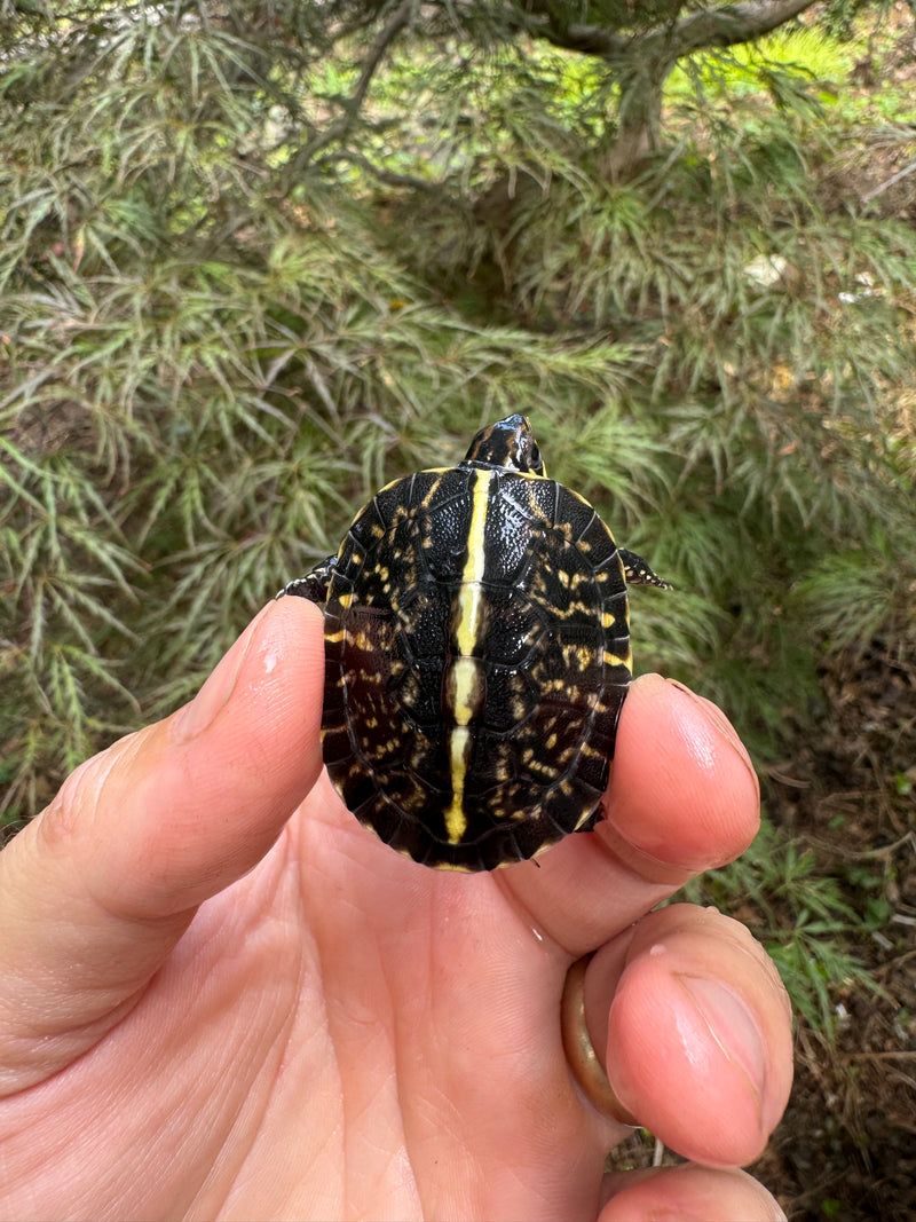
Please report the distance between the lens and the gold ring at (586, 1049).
9.6 centimeters
